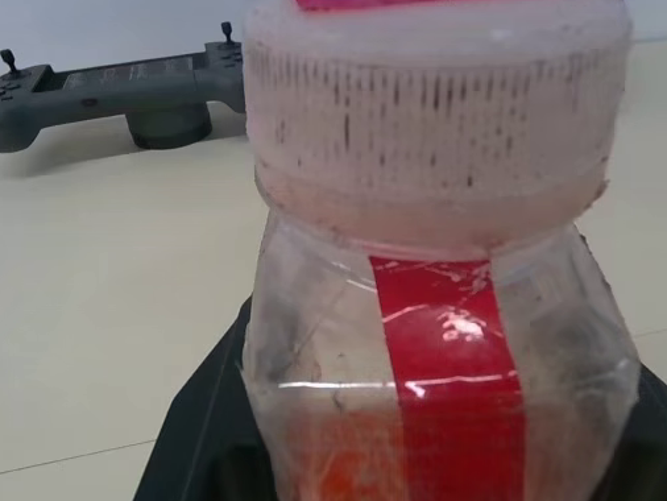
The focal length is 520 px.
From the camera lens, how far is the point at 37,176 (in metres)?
0.419

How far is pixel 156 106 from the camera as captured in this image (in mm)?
409

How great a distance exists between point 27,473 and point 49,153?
0.314m

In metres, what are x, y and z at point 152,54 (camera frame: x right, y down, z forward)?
(-0.175, -0.190, 0.515)

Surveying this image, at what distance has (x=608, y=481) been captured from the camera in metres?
0.065

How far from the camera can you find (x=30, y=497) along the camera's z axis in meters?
0.202

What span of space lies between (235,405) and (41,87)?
1.427ft

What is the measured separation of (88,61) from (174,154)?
0.167 meters

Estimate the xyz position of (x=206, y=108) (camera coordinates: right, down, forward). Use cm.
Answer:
(-10.1, -11.4, 42.7)

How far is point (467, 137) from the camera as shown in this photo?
6.6cm

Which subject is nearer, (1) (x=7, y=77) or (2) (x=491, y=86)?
(2) (x=491, y=86)

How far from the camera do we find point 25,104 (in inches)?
15.23

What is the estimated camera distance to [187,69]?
41.4 centimetres

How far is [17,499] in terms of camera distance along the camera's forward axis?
20.2 centimetres

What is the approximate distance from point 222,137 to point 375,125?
400 mm

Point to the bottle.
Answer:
(442, 317)
